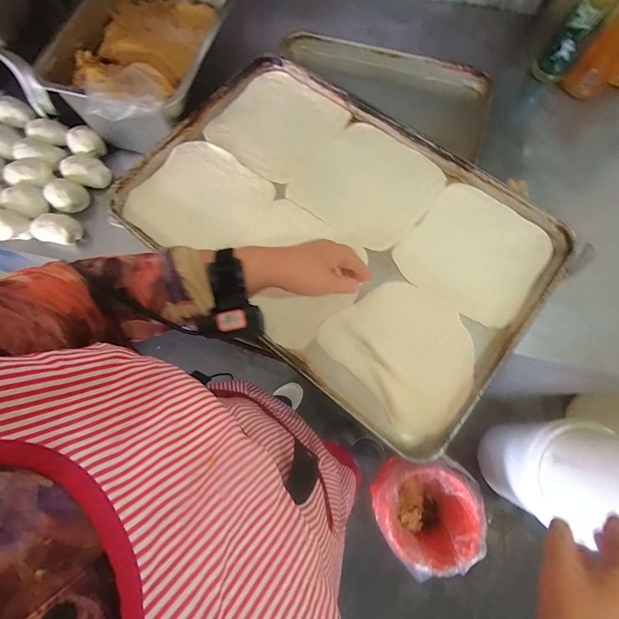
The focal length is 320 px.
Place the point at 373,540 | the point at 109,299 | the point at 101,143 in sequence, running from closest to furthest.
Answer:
1. the point at 109,299
2. the point at 101,143
3. the point at 373,540

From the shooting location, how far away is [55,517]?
0.150m

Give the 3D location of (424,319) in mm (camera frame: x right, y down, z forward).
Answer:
(161, 14, 447)

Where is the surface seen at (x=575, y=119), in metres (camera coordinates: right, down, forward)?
(0.570, -0.408, 0.688)

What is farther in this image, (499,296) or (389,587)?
(389,587)

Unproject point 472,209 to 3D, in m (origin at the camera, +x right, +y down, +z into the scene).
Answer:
(0.252, -0.154, 0.496)

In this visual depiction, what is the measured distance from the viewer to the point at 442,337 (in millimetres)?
440

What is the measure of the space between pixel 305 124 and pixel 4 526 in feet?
1.946

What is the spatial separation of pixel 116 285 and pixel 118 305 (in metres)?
0.021

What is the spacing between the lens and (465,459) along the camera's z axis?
1214 mm

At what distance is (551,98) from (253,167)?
0.681 metres

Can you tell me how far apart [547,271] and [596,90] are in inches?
20.40

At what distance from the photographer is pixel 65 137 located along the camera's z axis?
2.044 ft

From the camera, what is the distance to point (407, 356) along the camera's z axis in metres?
0.433

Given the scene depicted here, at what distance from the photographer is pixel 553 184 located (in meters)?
0.676

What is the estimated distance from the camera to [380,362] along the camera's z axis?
43.0cm

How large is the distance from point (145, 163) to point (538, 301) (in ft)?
2.016

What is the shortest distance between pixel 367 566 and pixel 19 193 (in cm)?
135.8

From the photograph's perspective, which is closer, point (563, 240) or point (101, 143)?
point (563, 240)

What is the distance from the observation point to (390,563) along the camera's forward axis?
3.723 feet

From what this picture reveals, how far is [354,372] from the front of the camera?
0.433 m

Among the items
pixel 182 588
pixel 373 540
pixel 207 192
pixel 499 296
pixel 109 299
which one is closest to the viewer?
pixel 182 588
